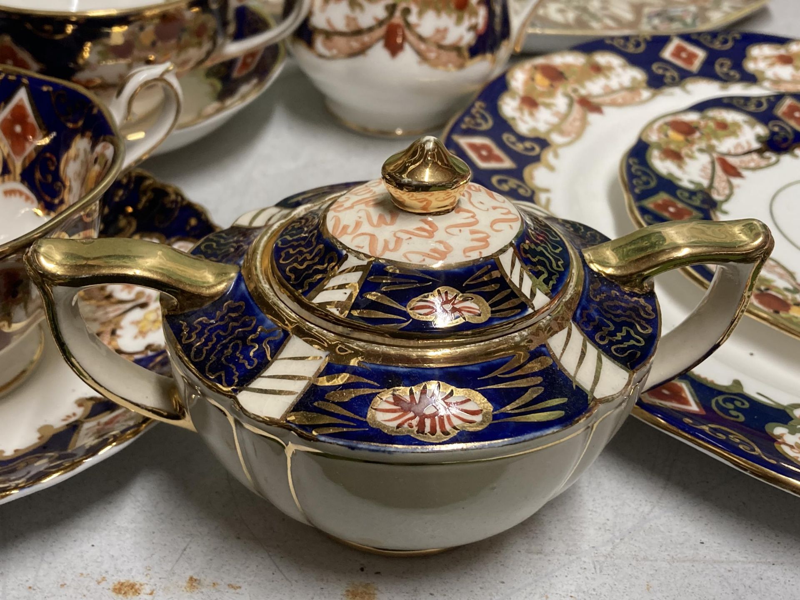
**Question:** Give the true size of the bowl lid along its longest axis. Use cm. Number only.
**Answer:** 7.3

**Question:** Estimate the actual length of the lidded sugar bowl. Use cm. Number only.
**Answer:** 16.1

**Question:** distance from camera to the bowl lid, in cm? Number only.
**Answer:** 27.0

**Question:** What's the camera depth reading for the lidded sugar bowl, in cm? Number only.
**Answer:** 26.3

